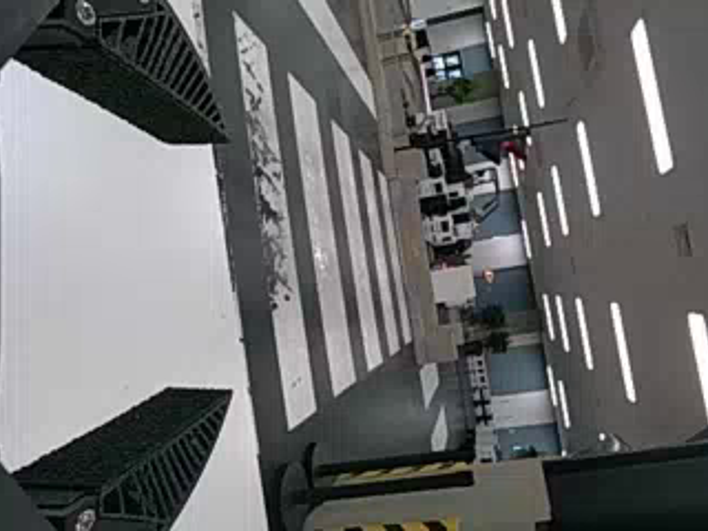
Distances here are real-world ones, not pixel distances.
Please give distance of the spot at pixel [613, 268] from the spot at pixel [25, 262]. About 6.31 metres.
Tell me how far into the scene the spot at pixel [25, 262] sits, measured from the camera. About 0.39 metres.
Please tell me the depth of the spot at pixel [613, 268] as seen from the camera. About 5.66 metres.
